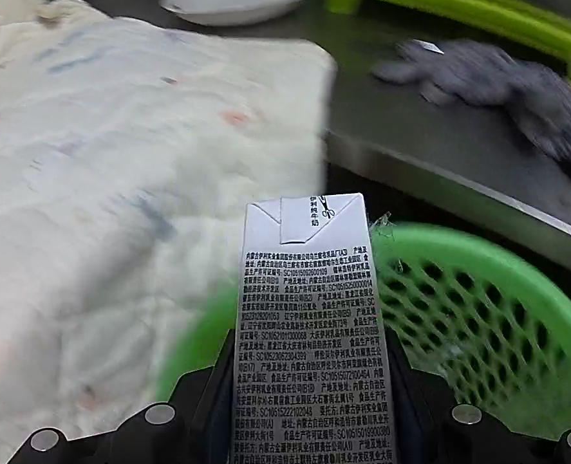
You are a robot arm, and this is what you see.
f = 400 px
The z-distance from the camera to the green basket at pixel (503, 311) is 240 mm.
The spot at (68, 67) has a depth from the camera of 366 mm.
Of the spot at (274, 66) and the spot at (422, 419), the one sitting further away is the spot at (274, 66).
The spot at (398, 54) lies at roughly 342 mm from the camera.
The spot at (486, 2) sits 303 mm from the camera.
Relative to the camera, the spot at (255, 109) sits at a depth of 274 mm.
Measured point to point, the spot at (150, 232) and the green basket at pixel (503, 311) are 243 mm apart.
